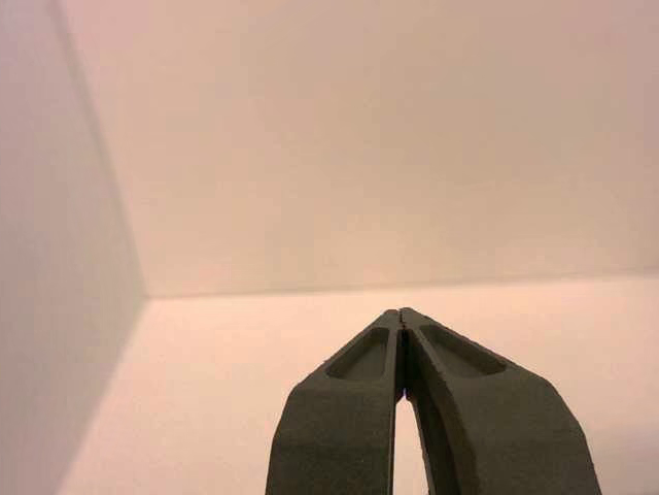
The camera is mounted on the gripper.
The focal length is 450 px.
<question>Report the depth value at the point at x=530, y=281. [cm] Answer in JSON.</question>
<answer>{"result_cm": 66.9}</answer>
<question>How much larger is the depth of the point at x=95, y=405 than that of the point at x=387, y=333 in cm? Answer in JSON.</question>
<answer>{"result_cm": 41.9}</answer>
<question>What's the spatial distance between the point at x=95, y=405 and the point at x=0, y=125 in cm? Answer in JSON.</question>
<answer>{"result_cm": 31.1}</answer>
<question>Determine whether the point at x=179, y=21 is located at a distance greater than 40 cm from the camera. Answer in JSON.</question>
<answer>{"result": true}</answer>
